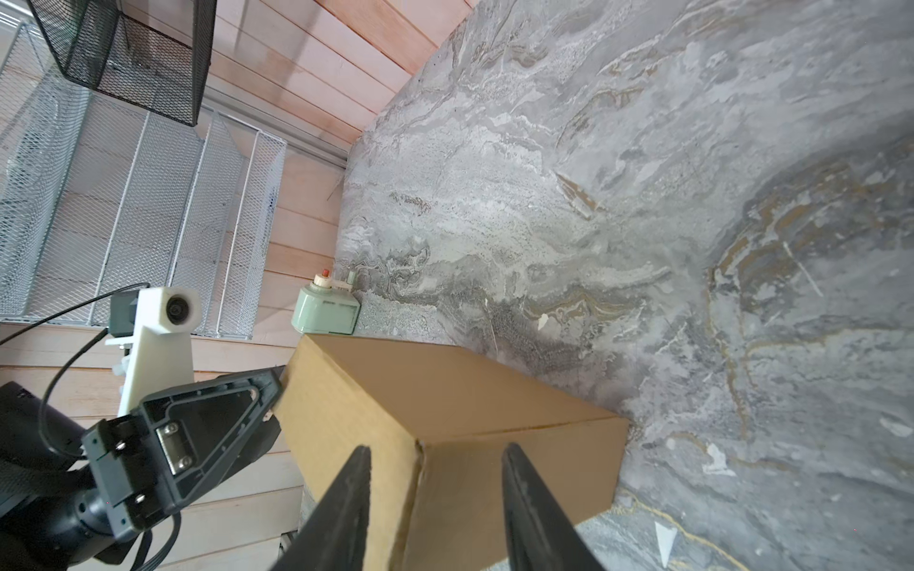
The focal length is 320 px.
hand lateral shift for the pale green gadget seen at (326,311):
left: 155 mm
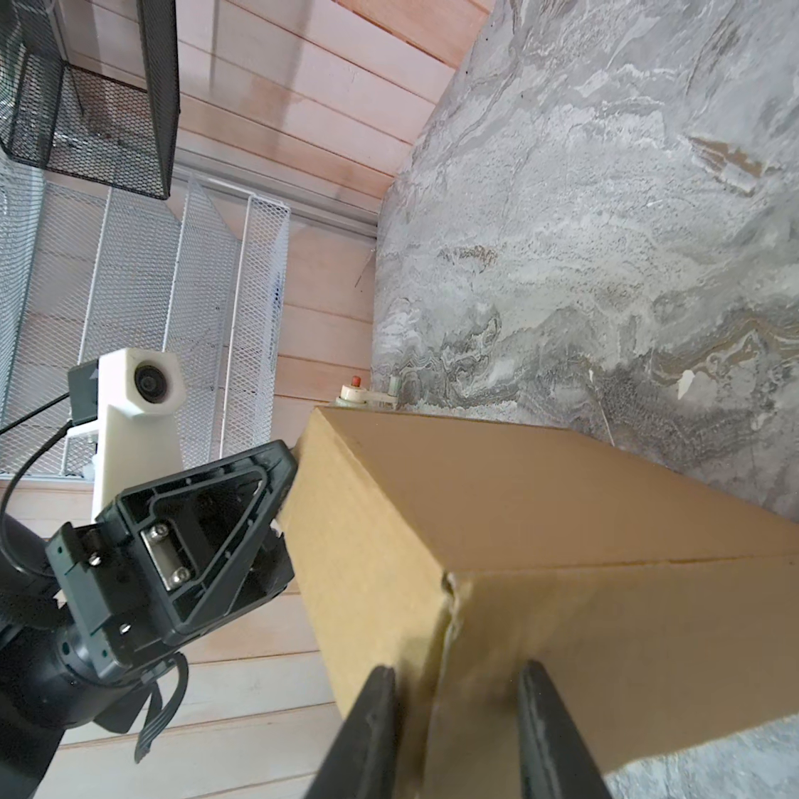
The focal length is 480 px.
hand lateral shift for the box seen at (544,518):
right: 23 mm
